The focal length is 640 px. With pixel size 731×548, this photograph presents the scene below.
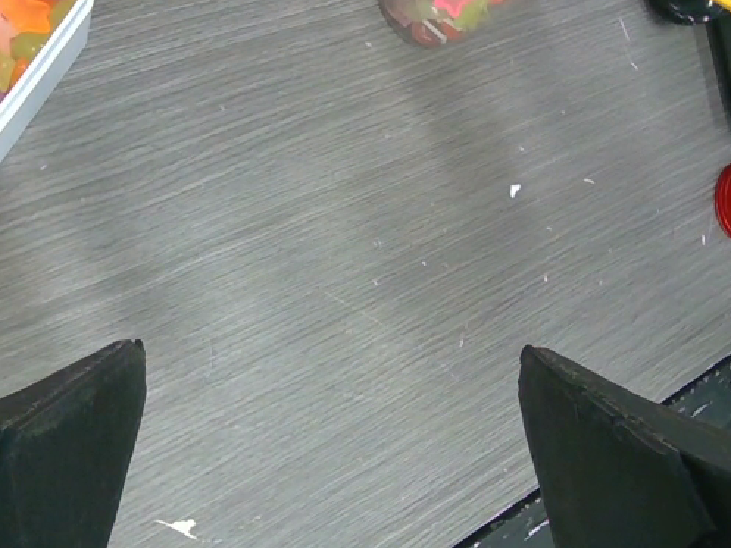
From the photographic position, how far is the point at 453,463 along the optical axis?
1.304 ft

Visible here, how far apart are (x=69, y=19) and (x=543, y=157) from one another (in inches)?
11.73

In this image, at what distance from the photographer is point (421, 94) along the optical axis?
38.3 centimetres

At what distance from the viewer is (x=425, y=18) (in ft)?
1.16

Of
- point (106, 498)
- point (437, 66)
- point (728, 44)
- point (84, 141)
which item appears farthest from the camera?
point (728, 44)

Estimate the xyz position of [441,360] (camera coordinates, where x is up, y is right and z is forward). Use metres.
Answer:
(-0.053, 0.047, 0.393)

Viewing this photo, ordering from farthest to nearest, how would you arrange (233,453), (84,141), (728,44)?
1. (728,44)
2. (233,453)
3. (84,141)

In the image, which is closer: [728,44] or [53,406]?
[53,406]

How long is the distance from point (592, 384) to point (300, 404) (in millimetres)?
255

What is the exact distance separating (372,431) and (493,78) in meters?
0.23

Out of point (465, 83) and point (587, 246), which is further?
point (587, 246)

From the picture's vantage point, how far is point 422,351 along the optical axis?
0.39 meters

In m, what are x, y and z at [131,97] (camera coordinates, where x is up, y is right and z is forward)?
(0.087, -0.115, 0.309)

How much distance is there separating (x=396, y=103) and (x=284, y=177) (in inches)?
3.30

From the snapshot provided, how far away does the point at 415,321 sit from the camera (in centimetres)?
38.4

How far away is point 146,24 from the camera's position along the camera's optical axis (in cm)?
31.2

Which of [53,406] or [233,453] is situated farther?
[233,453]

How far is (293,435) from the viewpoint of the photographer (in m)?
0.35

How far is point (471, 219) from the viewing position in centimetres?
40.1

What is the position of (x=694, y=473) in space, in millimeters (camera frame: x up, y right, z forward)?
(-24, 40, 78)

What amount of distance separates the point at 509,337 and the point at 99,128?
0.27 metres

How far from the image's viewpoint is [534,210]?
1.389 feet

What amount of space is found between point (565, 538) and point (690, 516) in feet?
0.15
